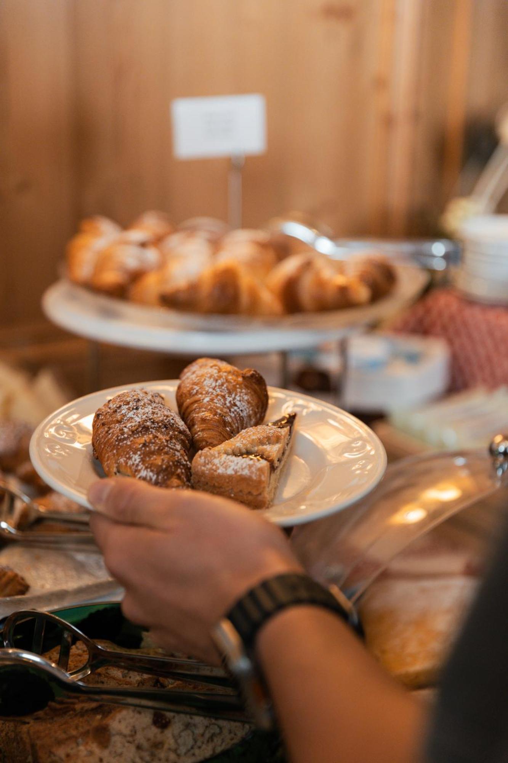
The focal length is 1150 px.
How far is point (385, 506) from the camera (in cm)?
70.0
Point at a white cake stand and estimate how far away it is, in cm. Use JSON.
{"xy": [216, 329], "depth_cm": 96.2}
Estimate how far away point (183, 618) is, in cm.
55.7
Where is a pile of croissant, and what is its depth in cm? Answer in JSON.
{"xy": [217, 268], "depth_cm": 99.0}
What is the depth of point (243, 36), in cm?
138.5
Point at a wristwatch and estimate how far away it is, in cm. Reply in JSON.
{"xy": [252, 622], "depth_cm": 53.8}
